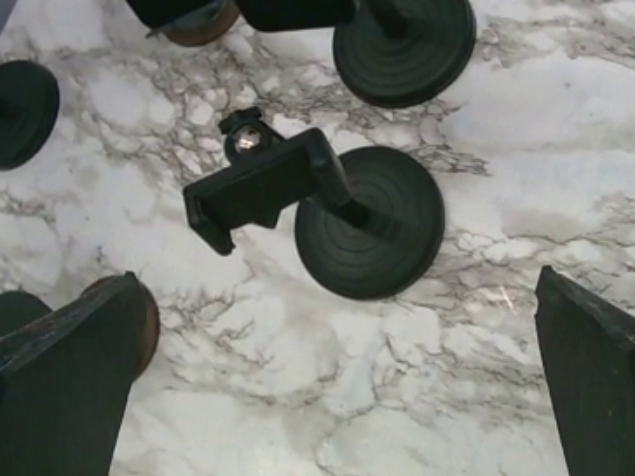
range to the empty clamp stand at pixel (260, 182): 0.316 meters.
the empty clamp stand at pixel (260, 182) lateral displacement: Left: 0.041 meters.
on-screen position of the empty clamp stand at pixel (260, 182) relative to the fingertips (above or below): Above.
